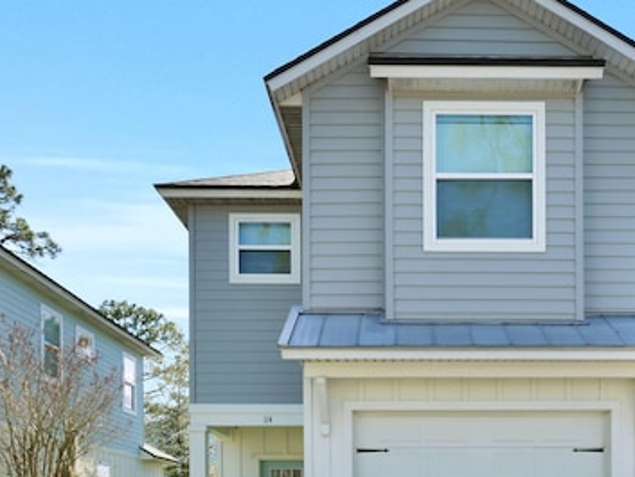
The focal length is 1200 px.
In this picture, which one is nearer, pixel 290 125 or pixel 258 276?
pixel 290 125

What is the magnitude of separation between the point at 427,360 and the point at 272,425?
5262 millimetres

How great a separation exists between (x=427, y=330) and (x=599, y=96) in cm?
300

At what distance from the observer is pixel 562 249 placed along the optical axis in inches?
455

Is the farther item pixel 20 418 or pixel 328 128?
pixel 20 418

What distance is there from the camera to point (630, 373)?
11.0 meters

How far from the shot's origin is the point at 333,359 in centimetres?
1088

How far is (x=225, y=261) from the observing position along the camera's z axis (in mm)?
16224

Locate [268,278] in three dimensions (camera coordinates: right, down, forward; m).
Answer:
(-0.65, 0.53, 16.14)

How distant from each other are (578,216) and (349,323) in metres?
2.46

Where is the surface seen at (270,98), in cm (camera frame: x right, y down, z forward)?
(-47, -142, 1227)

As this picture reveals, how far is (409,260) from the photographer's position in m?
11.7

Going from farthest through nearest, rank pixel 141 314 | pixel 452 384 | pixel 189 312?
pixel 141 314, pixel 189 312, pixel 452 384

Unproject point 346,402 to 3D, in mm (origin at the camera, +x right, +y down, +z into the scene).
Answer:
(275, 1572, 11475)

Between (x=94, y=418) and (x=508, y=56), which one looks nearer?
(x=508, y=56)

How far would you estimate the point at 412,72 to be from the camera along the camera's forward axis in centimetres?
1162

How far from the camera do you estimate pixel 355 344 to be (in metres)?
10.9

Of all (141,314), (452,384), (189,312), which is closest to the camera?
(452,384)

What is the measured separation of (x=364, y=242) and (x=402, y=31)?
7.10 ft

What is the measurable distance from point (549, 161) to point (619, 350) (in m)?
2.07

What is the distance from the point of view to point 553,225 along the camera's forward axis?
11.6 m

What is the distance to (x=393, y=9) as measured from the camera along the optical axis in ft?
38.9

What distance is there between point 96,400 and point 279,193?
419cm
